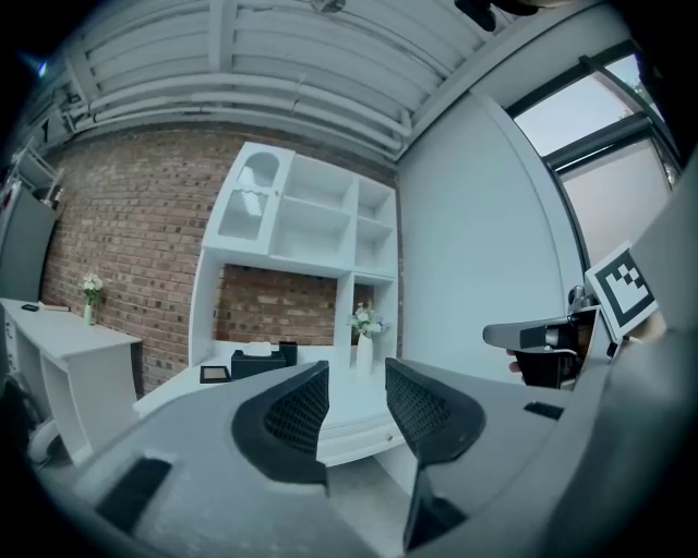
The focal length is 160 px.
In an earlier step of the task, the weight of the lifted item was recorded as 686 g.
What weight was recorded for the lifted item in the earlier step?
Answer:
The recorded weight was 686 g.
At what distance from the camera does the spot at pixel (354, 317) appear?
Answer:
Somewhere near 69.6 cm.
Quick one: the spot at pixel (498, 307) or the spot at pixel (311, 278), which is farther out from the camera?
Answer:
The spot at pixel (311, 278) is further.
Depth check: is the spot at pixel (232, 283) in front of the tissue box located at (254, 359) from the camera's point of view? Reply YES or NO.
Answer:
NO
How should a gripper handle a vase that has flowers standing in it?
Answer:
Grip gently and keep it upright.
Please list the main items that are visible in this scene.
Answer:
Desks, shelves, flowers in vases, black box, brick wall, window, grippers.
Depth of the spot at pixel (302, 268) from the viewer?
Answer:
82.7 cm or so.
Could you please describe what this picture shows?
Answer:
A wide-angle view past gripper jaws shows a room with a brick wall, white desks and shelving, flowers in vases, and a second gripper bearing a black-and-white marker on the right.
